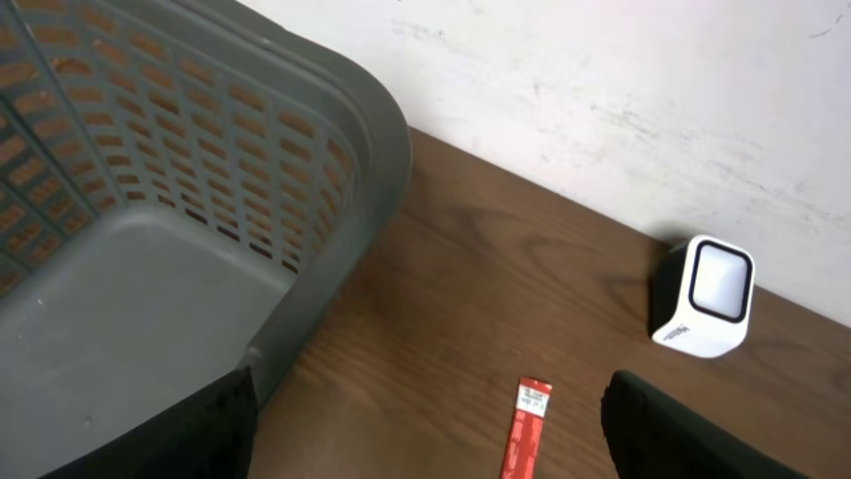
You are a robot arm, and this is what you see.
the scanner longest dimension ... 6 inches
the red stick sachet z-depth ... 17 inches
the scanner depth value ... 19 inches
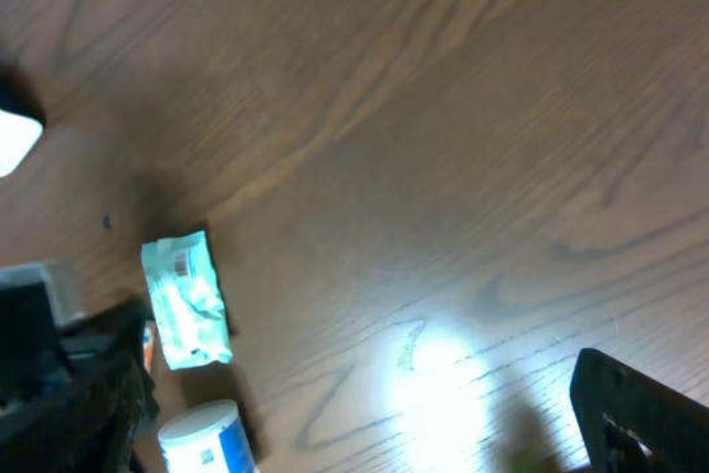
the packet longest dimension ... 5 inches
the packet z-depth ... 16 inches
